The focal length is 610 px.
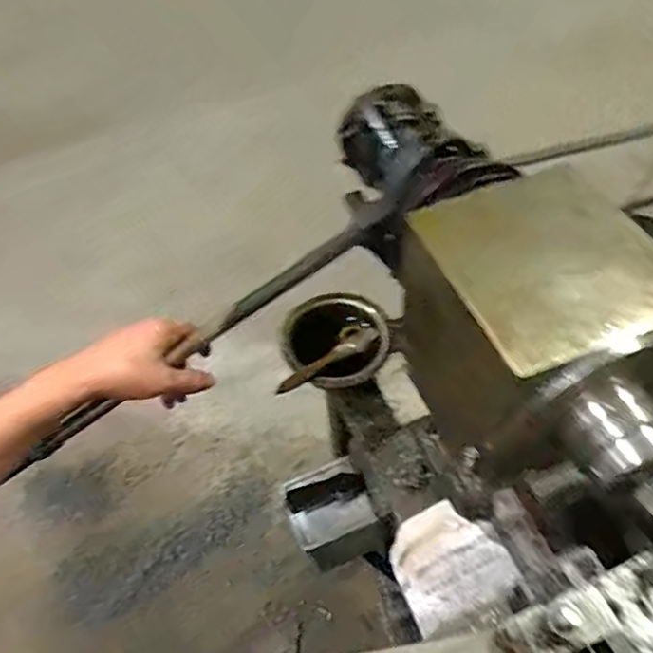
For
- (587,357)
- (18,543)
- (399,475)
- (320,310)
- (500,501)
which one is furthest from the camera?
(18,543)

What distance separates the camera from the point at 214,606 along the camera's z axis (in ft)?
4.301

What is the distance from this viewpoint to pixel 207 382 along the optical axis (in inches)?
21.55

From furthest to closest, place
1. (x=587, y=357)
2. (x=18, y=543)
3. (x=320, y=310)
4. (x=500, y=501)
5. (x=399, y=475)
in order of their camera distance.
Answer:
(x=18, y=543) > (x=320, y=310) > (x=399, y=475) > (x=500, y=501) > (x=587, y=357)

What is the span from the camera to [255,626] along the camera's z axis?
4.210ft

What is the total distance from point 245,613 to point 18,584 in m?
0.512

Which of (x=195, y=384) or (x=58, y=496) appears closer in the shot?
(x=195, y=384)

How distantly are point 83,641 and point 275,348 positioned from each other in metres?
0.772

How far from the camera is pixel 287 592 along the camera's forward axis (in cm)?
131.0

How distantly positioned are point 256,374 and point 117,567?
1.812ft

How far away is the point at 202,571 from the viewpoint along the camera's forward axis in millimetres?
1363

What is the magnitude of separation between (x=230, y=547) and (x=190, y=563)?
0.095m

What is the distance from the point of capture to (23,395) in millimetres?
456

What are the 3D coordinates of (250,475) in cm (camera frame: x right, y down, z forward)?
(-18.6, 36.2, 148.0)

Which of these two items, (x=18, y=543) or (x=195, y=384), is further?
(x=18, y=543)

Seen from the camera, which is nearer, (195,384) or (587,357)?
(587,357)

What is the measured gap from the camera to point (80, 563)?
1.385 metres

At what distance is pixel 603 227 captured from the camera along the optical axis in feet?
1.564

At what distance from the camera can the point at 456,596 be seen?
57.7 centimetres

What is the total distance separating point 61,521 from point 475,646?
1281mm

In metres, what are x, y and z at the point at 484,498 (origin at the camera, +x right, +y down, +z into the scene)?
(0.138, 0.150, 0.525)

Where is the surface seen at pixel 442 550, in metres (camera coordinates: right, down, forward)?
(0.116, 0.224, 0.600)

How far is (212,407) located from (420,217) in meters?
1.177
